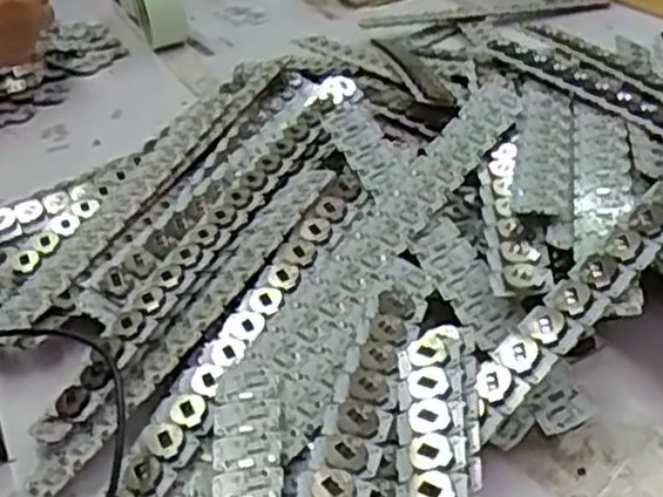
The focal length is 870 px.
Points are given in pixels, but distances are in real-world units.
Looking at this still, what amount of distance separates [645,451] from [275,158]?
0.921 ft

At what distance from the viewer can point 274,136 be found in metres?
0.578

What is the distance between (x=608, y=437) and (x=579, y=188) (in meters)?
0.133

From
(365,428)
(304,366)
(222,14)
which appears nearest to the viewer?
(365,428)

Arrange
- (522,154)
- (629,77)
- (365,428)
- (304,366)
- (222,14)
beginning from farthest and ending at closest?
1. (222,14)
2. (629,77)
3. (522,154)
4. (304,366)
5. (365,428)

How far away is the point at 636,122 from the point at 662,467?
8.25 inches

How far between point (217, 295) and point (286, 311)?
50 mm

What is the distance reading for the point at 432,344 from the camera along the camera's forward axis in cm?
39.9

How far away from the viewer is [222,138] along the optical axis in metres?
0.600

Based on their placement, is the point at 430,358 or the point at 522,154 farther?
the point at 522,154

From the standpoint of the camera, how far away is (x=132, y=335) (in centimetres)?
45.2

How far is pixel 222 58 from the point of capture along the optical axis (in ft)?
2.888

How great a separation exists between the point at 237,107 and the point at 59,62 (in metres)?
0.349

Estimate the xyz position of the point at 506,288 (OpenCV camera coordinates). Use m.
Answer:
(0.085, 0.020, 0.421)

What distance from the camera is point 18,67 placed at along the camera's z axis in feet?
2.789

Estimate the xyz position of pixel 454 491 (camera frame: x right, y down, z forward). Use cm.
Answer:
(4.8, 9.5, 33.8)

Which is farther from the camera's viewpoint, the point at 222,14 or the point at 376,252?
the point at 222,14

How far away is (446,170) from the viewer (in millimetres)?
490

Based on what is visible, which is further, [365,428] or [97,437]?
[97,437]

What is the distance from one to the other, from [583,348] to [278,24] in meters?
0.636

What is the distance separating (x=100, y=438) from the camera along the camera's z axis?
1.391 feet

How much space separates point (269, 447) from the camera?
384mm

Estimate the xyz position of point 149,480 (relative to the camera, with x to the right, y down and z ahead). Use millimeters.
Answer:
(-81, 103, 391)
